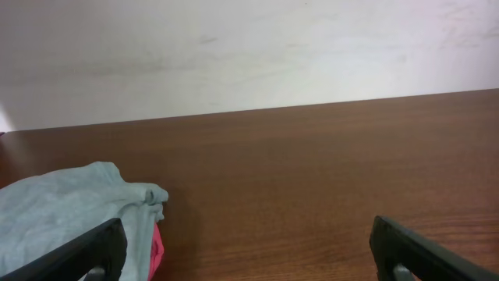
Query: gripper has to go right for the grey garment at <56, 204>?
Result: no
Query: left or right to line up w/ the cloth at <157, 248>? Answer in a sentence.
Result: To bring the tool in line with the cloth at <157, 248>, nudge it left.
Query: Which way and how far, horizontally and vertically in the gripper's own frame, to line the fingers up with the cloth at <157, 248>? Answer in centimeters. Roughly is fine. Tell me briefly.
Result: It's 9cm left and 14cm down.
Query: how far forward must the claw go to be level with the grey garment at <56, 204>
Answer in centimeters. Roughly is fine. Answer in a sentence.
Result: In the pointing direction, the distance still to close between the jaws and the grey garment at <56, 204> is 11cm.
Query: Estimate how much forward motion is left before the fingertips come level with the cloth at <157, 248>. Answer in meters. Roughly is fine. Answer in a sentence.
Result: The cloth at <157, 248> lies ahead of the gripper tips, along the gripper axis, by 0.11m.
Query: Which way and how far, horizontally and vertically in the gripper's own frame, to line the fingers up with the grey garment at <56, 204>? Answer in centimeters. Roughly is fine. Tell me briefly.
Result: Move 18cm left and 8cm down.
